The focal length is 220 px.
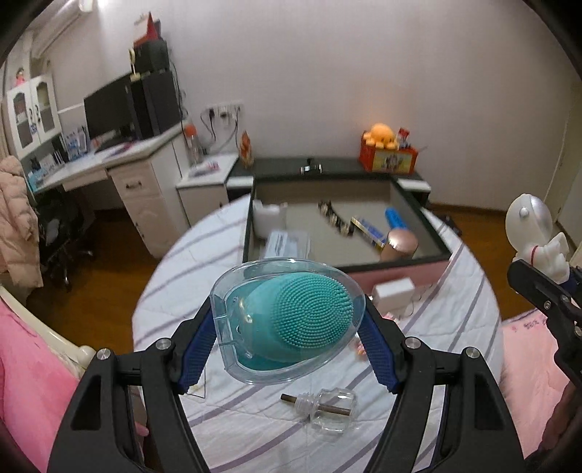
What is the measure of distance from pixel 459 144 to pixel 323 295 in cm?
186.9

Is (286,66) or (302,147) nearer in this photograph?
(286,66)

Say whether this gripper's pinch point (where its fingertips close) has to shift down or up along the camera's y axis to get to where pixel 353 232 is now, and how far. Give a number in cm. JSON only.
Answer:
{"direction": "up", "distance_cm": 4.6}

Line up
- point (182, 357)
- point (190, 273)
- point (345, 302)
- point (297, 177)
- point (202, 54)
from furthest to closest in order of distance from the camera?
point (202, 54)
point (297, 177)
point (190, 273)
point (345, 302)
point (182, 357)

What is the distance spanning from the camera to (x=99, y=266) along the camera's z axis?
1274 mm

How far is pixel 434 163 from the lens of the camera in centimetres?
134.7

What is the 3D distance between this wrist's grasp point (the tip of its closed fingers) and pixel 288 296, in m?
0.045

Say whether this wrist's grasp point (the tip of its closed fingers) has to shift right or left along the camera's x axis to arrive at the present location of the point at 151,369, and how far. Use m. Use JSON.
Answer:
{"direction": "left", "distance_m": 0.044}

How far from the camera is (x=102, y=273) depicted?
1.228 m

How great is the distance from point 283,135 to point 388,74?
31.52 inches

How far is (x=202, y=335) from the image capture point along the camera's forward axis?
0.079m

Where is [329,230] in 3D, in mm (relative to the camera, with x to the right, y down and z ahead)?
(74, -14, 372)

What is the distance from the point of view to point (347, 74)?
3.360 feet

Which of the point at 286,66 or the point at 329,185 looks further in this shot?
the point at 286,66

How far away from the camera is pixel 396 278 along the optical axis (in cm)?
26.2

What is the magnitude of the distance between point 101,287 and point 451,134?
8.888ft

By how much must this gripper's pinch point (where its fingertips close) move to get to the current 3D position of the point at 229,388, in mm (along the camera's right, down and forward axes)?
(-59, 123, 64)

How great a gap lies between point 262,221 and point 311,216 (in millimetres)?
105

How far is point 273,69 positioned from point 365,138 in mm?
680

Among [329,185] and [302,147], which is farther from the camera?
[302,147]

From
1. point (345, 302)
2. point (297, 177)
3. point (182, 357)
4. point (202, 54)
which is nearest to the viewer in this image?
point (182, 357)

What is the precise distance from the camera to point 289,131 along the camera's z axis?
1294 millimetres

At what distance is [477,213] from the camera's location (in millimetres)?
1574

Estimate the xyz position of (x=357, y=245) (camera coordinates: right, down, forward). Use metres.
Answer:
(0.114, 0.009, 0.343)

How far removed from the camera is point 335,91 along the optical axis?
110.5cm

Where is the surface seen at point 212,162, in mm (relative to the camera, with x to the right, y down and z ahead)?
(-448, -473, 1264)

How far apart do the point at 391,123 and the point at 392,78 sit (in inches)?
12.45
